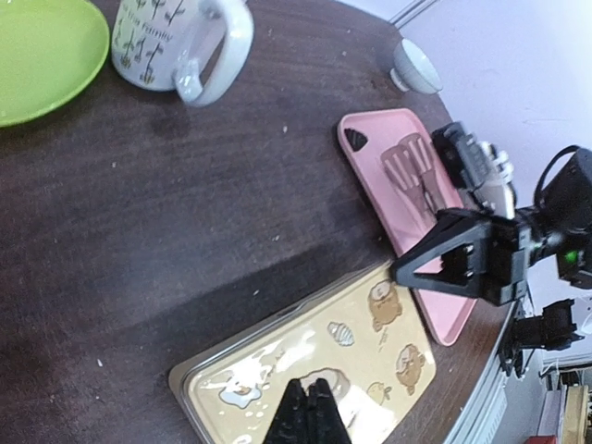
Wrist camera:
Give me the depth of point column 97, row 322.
15 centimeters
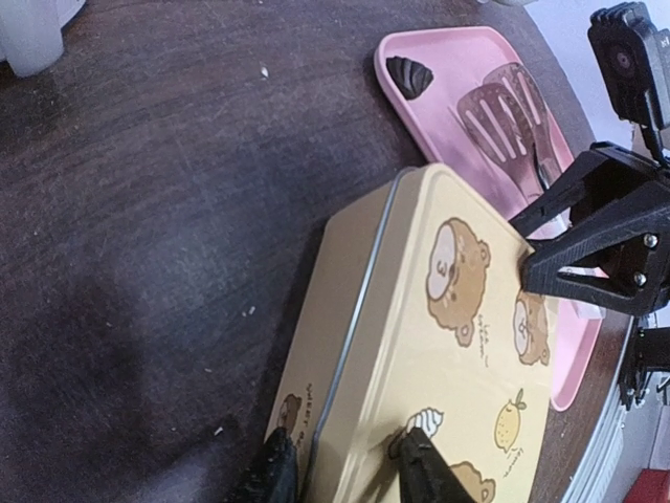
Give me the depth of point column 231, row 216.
14 centimeters
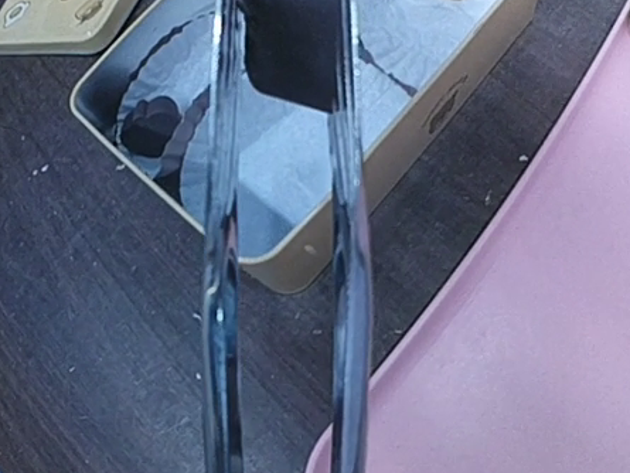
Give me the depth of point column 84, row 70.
24 centimeters
